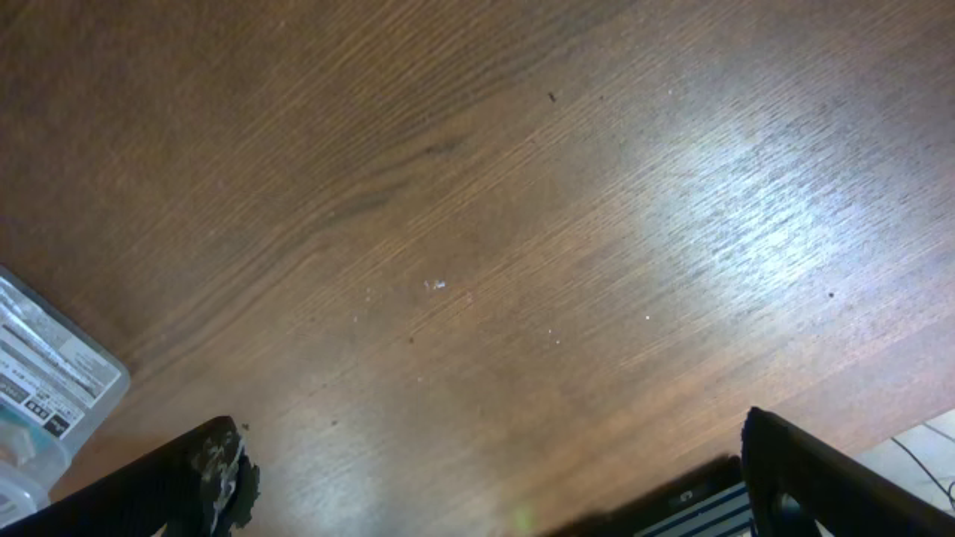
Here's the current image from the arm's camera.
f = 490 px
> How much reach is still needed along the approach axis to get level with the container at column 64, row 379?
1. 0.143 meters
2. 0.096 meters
1.
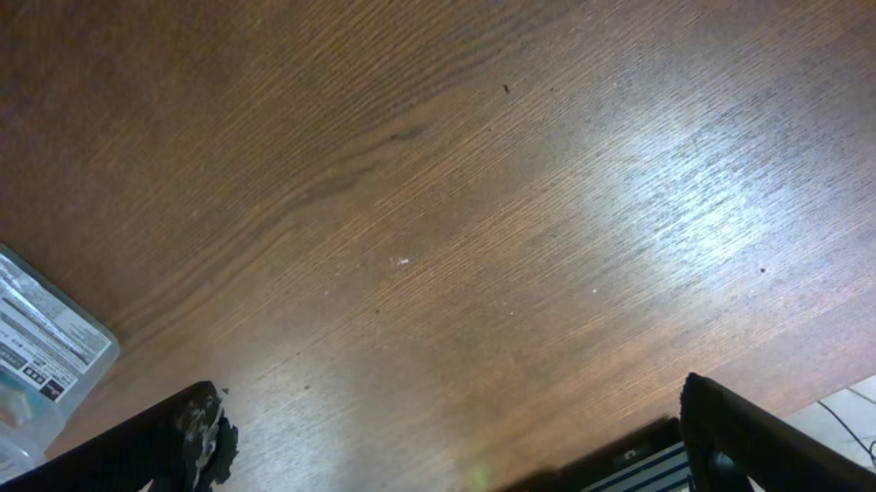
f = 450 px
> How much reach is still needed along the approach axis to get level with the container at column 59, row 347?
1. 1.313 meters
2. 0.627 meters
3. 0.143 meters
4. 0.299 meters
3.
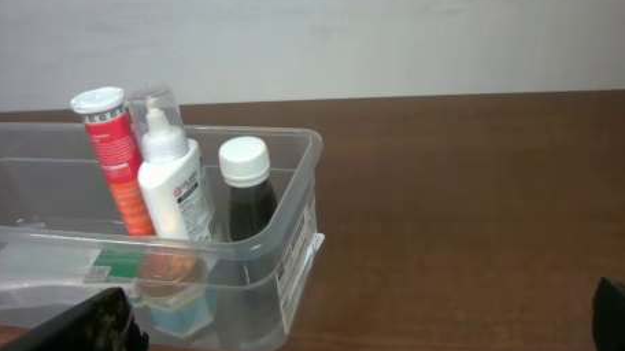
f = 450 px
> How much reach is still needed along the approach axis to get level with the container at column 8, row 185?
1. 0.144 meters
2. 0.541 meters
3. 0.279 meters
3.
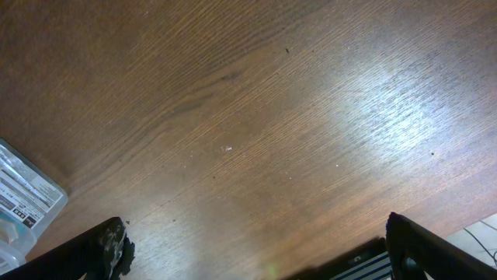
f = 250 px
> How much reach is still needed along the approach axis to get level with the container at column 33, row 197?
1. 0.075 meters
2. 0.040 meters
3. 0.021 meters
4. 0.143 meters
4.
